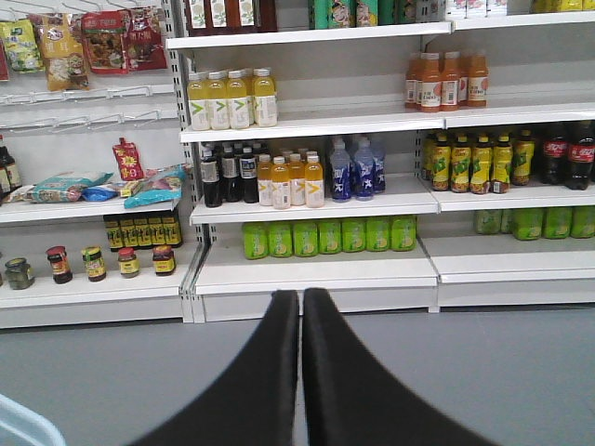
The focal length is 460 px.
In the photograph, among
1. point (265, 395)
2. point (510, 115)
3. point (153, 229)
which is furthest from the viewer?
point (153, 229)

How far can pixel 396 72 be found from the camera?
1.78 metres

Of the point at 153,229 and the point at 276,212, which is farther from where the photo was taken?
the point at 153,229

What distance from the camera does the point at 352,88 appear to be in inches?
70.94

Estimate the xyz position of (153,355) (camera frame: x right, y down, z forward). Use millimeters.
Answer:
(-492, 513, 1600)

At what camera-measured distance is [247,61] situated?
176.1cm

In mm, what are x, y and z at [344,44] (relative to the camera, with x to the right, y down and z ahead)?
(181, -616, 1733)

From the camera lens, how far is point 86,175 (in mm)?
1864

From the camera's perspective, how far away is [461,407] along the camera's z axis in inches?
51.36

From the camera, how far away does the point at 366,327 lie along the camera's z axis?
1.67 metres

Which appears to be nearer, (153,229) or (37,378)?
(37,378)

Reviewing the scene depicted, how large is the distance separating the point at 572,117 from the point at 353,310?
38.56 inches

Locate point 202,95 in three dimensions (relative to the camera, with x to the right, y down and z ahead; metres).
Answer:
(-0.310, -0.371, 1.519)

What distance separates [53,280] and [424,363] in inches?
55.95

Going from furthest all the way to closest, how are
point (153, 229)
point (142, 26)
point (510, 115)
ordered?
point (153, 229) > point (142, 26) > point (510, 115)

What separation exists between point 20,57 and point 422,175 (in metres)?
1.62

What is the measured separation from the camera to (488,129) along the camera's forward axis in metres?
1.72

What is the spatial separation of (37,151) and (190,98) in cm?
81.5

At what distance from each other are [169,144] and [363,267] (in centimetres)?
93.5

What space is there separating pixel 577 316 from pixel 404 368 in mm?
697

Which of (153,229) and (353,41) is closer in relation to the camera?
(353,41)

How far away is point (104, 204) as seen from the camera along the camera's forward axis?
165.9cm

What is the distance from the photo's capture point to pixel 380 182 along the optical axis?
5.670 ft
